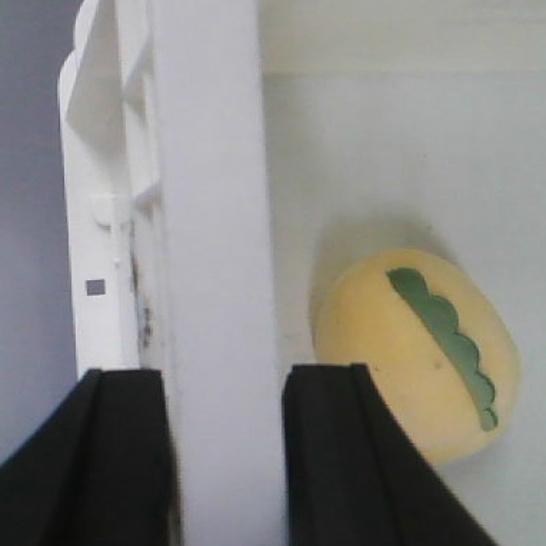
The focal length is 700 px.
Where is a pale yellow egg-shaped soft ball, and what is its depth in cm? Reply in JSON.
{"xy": [368, 325], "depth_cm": 28.1}
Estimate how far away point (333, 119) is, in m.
0.344
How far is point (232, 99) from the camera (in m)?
0.093
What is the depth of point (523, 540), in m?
0.340
